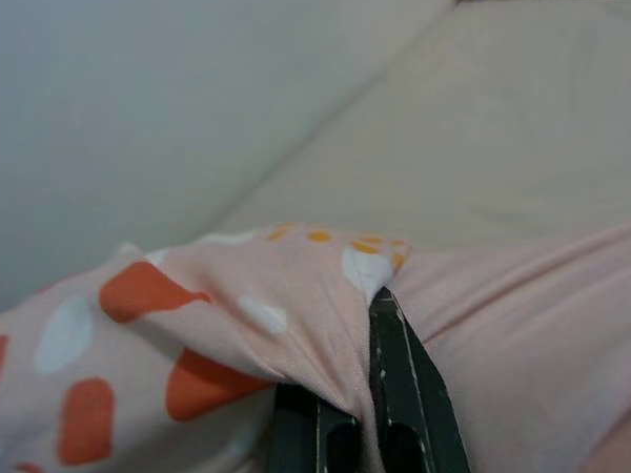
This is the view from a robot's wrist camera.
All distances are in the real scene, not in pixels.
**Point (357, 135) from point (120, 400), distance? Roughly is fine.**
Approx. 0.79 metres

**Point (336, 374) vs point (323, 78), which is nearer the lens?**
Point (336, 374)

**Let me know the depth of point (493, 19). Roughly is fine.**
Approx. 0.98 metres

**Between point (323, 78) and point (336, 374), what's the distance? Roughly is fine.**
Approx. 0.94 metres

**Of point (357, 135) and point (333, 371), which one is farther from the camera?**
Point (357, 135)

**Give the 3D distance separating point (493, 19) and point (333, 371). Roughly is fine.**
Approx. 1.12 metres

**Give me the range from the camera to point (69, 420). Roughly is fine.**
Approx. 0.09 metres

